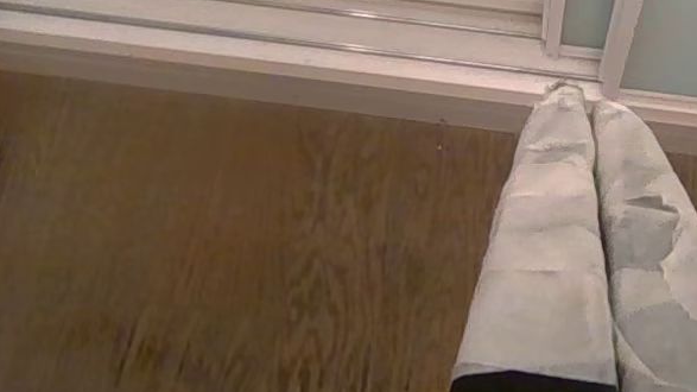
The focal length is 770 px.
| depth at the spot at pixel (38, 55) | 84.6 cm |
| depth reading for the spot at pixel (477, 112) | 74.5 cm |
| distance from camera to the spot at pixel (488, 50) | 72.3 cm |
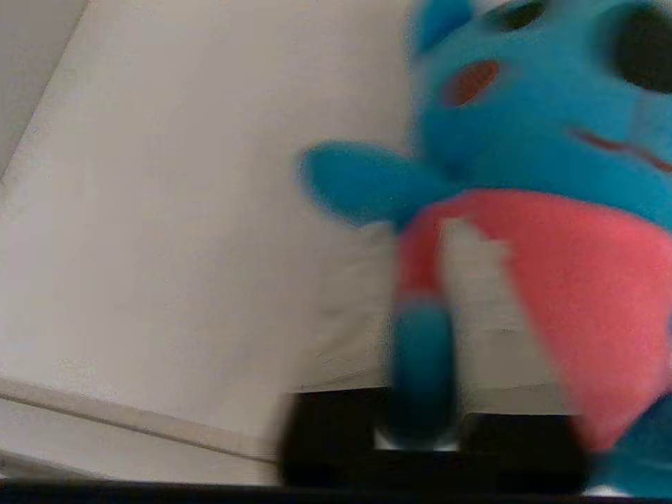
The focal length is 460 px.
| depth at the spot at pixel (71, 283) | 21.0 cm |
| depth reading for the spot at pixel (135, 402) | 19.9 cm |
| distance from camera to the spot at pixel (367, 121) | 22.8 cm |
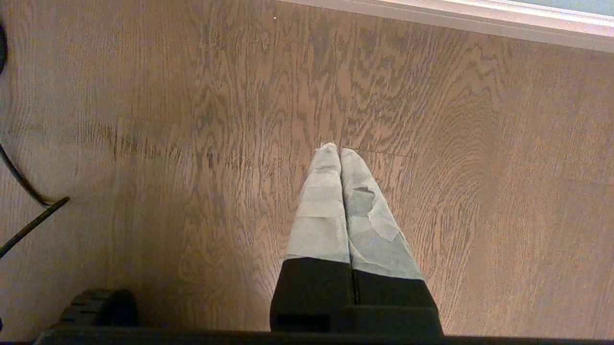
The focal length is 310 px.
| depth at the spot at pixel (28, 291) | 55.5 cm |
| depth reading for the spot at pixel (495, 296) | 56.9 cm |
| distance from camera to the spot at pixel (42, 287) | 55.4 cm |
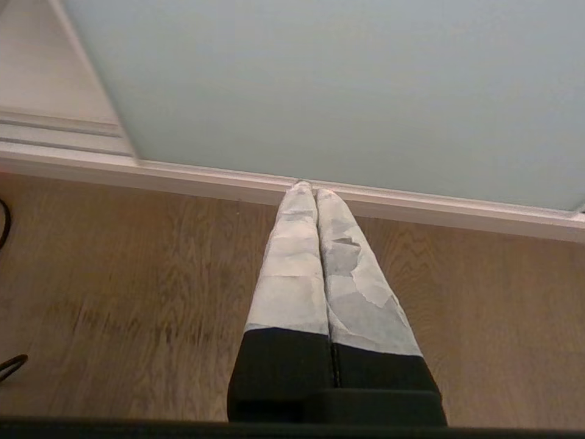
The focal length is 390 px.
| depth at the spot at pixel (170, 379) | 62.9 cm |
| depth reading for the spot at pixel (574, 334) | 71.9 cm |
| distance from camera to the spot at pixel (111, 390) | 61.6 cm |
